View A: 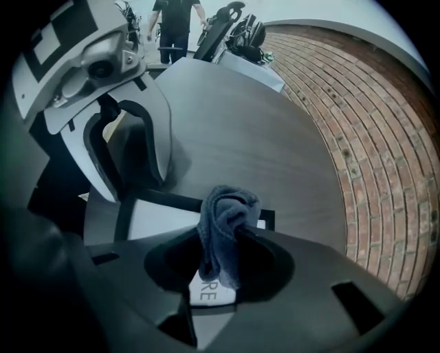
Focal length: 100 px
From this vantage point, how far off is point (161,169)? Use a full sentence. From the look of it, point (161,169) is 103 millimetres from the camera.
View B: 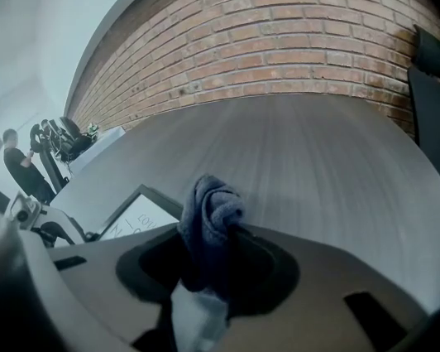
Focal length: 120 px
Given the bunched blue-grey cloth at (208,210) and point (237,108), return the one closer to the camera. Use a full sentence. Between point (237,108) and the bunched blue-grey cloth at (208,210), the nearer to the camera turns out to be the bunched blue-grey cloth at (208,210).
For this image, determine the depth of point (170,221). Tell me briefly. From the lens, point (170,221) is about 154 millimetres away.
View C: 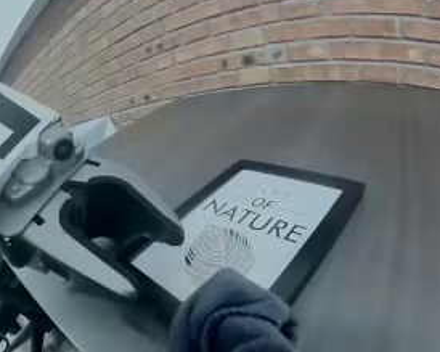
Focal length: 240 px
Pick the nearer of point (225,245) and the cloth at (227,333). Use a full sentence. Of point (225,245) and the cloth at (227,333), the one in front from the camera's view is the cloth at (227,333).
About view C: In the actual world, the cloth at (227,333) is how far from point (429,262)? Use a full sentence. The actual distance between the cloth at (227,333) and point (429,262) is close to 167 millimetres.
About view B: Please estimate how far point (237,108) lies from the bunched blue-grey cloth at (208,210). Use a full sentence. The distance of point (237,108) from the bunched blue-grey cloth at (208,210) is about 419 millimetres.
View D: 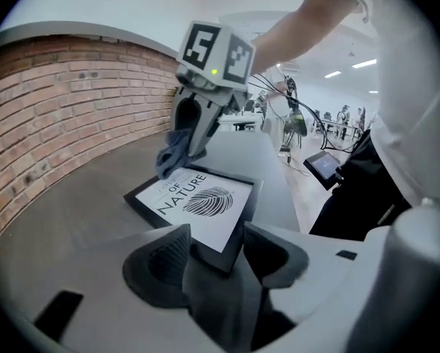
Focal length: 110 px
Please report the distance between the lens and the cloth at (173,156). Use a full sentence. From the look of it, the cloth at (173,156) is 170 millimetres from the camera.
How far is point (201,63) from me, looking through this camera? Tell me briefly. The camera's distance to point (201,63) comes out to 93 millimetres.
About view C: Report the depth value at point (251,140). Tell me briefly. Point (251,140) lies at roughly 410 millimetres from the camera.
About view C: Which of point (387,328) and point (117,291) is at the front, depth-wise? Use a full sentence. Weighing point (387,328) against point (117,291) for camera distance, the nearer is point (387,328).
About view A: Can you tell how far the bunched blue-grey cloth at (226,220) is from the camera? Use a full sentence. The picture puts the bunched blue-grey cloth at (226,220) at a depth of 91 millimetres.
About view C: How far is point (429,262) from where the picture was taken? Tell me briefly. The camera sees point (429,262) at a depth of 143 millimetres.
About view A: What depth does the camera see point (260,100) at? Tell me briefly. The camera depth at point (260,100) is 296 millimetres.
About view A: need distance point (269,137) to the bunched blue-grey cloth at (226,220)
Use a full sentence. The real-world distance between point (269,137) and the bunched blue-grey cloth at (226,220) is approximately 219 millimetres.
